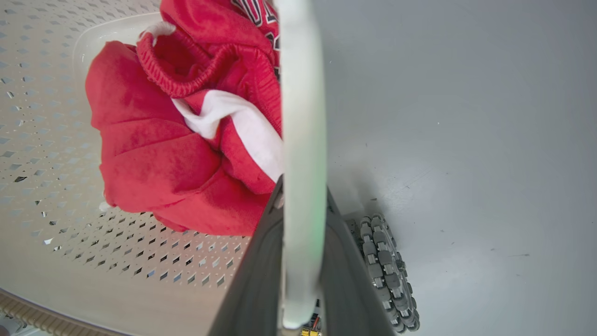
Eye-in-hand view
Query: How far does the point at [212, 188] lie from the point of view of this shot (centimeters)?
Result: Roughly 15.4 cm.
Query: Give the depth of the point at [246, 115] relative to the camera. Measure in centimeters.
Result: Roughly 15.2 cm from the viewpoint.
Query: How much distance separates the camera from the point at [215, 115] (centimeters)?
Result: Approximately 14.9 cm.
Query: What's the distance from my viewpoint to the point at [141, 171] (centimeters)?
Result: I'd say 14.5 cm.
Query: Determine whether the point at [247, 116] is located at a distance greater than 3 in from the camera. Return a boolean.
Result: True
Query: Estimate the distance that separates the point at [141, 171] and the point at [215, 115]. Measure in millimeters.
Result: I get 59 mm.
